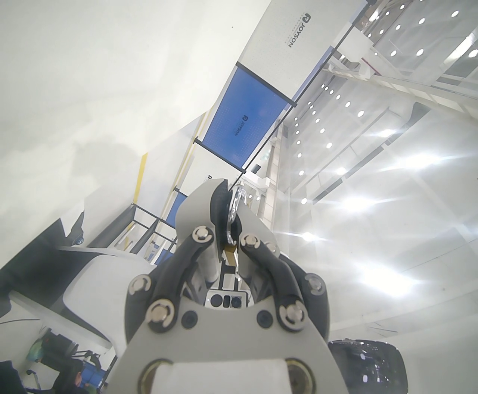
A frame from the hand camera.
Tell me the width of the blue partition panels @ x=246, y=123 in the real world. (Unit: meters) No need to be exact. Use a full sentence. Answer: Edge to edge, the blue partition panels @ x=246, y=123 spans 0.9m.
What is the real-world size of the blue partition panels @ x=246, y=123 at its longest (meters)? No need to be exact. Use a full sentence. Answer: The length of the blue partition panels @ x=246, y=123 is about 1.4m.
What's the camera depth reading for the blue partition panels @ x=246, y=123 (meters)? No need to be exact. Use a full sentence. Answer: Seen from the camera, the blue partition panels @ x=246, y=123 lies at a depth of 3.0m.
